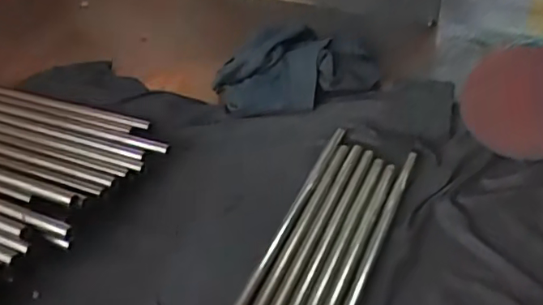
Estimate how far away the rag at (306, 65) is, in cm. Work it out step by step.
Edges: (213, 82), (378, 67)
True size ≈ 20.8 cm
Size in the image = sqrt((378 - 213)^2 + (82 - 67)^2) = 166 px
Focal length ≈ 540 px
Depth = focal length * true size / size in the image = 540 * 20.8 / 166 = 67.7 cm
